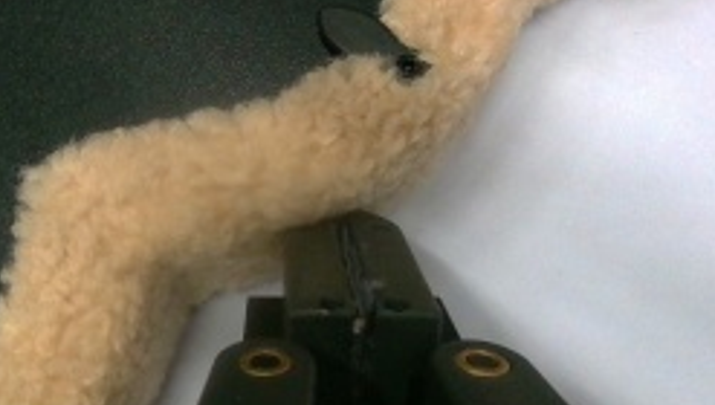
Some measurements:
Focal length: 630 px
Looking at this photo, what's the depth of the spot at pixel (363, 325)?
7.6 centimetres
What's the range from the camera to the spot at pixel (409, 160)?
10.4 centimetres
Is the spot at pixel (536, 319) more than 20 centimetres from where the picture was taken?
no
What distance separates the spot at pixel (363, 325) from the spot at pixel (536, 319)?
5.2 centimetres
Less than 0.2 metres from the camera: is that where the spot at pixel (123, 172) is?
yes
